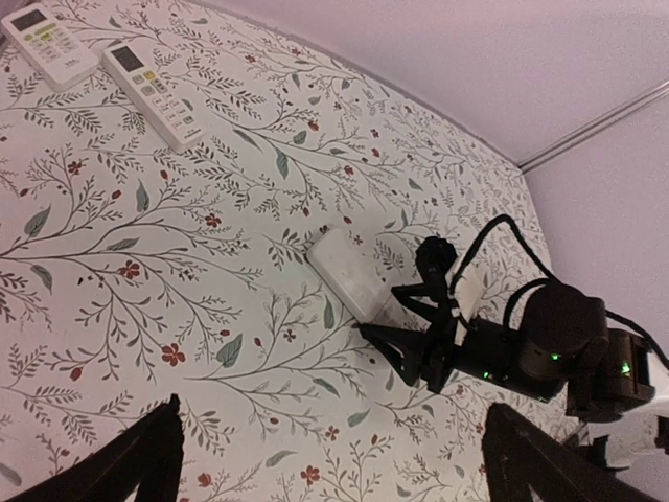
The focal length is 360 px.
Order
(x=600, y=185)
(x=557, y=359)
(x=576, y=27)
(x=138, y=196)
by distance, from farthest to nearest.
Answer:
1. (x=600, y=185)
2. (x=576, y=27)
3. (x=138, y=196)
4. (x=557, y=359)

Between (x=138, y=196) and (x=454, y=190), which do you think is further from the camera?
(x=454, y=190)

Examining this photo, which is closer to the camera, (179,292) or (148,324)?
(148,324)

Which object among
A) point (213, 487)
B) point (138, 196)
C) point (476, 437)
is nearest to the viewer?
point (213, 487)

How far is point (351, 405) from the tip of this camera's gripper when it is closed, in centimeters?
26.1

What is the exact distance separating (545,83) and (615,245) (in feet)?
1.449

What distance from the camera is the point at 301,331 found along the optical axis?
330 millimetres

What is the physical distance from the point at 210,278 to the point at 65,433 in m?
0.177

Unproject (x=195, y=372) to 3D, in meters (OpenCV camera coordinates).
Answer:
(-0.108, 0.100, 0.259)

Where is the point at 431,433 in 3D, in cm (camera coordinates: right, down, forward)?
(11.9, 22.3, 37.7)

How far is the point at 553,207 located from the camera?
87.1 cm

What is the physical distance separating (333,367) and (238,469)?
0.134 meters

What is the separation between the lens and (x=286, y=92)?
1.431 feet

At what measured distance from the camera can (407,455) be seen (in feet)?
1.136

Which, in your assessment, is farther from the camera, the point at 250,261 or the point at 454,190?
the point at 454,190

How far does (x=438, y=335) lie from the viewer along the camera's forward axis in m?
0.307

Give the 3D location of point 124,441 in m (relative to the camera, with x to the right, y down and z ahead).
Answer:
(-0.050, 0.047, 0.068)

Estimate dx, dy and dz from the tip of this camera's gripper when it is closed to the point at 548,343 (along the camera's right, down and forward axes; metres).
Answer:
(0.152, 0.016, 0.119)

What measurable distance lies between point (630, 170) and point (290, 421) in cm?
96.8

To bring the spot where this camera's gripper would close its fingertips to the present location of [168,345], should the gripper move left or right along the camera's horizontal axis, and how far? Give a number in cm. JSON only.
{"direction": "left", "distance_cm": 12.9}

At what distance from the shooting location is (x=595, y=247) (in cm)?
75.5

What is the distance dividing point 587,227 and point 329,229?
0.783 meters

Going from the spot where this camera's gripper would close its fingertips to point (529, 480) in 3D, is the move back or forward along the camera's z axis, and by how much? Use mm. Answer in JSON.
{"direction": "back", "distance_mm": 28}

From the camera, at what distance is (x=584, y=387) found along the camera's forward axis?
230 mm

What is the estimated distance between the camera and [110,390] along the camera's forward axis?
0.701 ft

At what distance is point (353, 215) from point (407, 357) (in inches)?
7.18

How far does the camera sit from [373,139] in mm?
509
